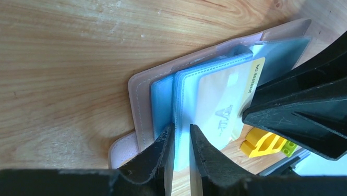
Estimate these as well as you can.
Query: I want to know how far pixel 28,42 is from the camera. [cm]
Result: 8.0 cm
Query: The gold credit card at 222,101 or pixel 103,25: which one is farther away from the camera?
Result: the gold credit card at 222,101
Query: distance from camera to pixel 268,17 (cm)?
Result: 15.7 cm
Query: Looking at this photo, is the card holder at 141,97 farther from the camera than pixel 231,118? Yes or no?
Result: no
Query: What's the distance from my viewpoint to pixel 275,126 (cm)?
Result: 17.3 cm
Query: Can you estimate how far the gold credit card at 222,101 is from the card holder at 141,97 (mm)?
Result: 60 mm
